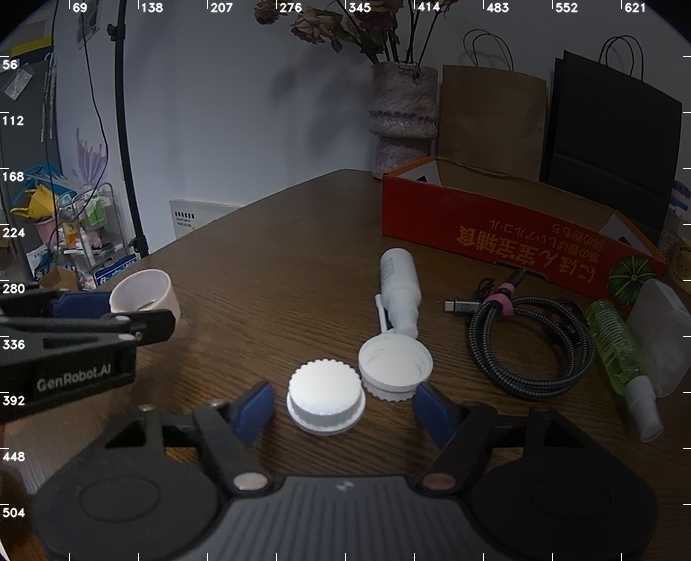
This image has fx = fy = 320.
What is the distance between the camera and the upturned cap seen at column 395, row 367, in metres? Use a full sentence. From where the picture was taken, the upturned cap seen at column 395, row 367 is about 0.170 m away.
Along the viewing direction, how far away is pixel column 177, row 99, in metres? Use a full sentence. Relative to the camera, pixel column 177, row 99 sits at a depth of 0.805 m.
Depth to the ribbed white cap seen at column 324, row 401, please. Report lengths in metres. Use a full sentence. Looking through the camera, the ribbed white cap seen at column 324, row 401 is about 0.150 m away.
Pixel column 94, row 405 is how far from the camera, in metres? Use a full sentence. Pixel column 94, row 405 sits 0.151 m from the camera.
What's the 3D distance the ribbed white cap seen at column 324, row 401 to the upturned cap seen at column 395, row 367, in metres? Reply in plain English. Straight-line distance, the ribbed white cap seen at column 324, row 401 to the upturned cap seen at column 395, row 367: 0.044 m.
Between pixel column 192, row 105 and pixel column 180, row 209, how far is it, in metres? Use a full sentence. The real-world distance between pixel column 180, row 209 and pixel column 192, row 105 is approximately 0.407 m.
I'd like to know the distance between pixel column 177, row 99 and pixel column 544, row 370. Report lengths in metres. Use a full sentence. Measured point to point, pixel column 177, row 99 and pixel column 544, row 370 are 1.216 m apart.
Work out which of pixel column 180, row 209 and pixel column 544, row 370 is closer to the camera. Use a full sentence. In the depth comparison of pixel column 180, row 209 and pixel column 544, row 370, the closer one is pixel column 544, row 370.
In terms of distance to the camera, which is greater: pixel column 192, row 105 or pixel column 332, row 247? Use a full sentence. Of pixel column 192, row 105 and pixel column 332, row 247, the more distant from the viewpoint is pixel column 192, row 105.
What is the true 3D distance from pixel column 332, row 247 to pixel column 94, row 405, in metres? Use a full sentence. The actual distance between pixel column 332, row 247 and pixel column 94, row 405 is close to 0.262 m.
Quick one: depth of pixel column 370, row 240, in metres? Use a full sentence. Looking through the camera, pixel column 370, row 240 is about 0.343 m away.
